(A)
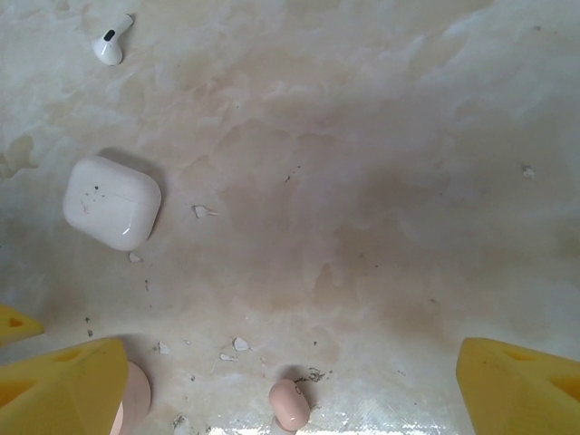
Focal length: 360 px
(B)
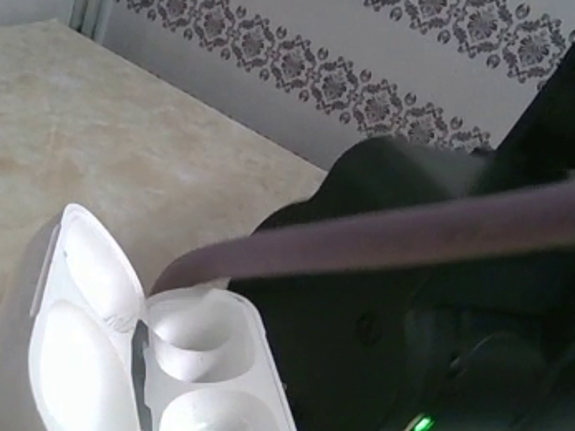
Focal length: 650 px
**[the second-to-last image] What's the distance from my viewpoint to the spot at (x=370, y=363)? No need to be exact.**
It's about 0.16 m away.

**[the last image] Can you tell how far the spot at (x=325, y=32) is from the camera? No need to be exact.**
0.81 m, roughly.

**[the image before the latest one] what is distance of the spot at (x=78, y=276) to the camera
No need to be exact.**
It's roughly 0.22 m from the lens.

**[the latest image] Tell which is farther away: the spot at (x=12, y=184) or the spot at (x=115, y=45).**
The spot at (x=115, y=45) is the more distant one.

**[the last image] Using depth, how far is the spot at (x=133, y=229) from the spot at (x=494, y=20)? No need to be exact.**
0.46 m

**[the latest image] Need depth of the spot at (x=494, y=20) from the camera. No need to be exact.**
Its depth is about 0.74 m.

